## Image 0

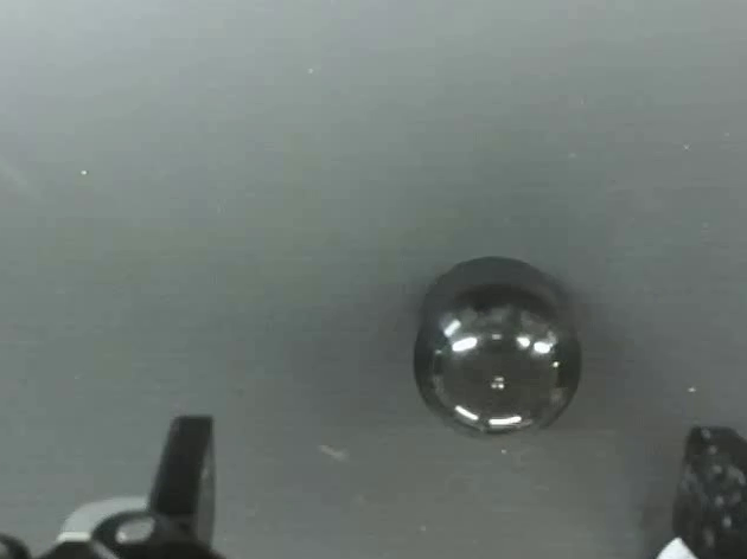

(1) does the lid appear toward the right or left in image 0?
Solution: Right.
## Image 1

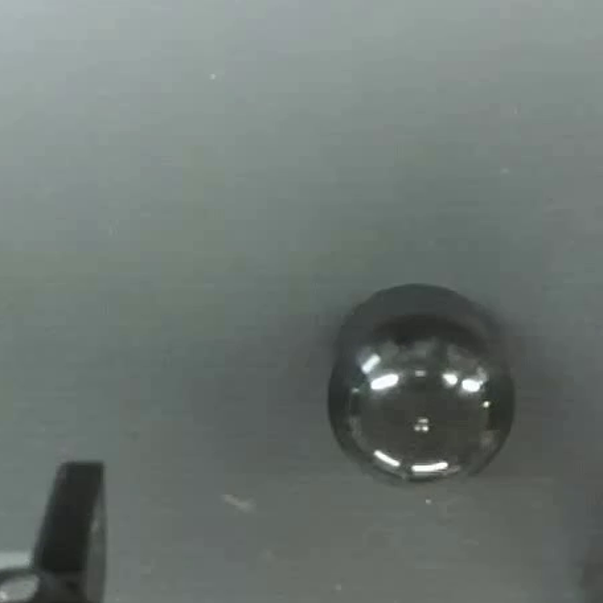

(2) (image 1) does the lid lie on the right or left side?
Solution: Right.
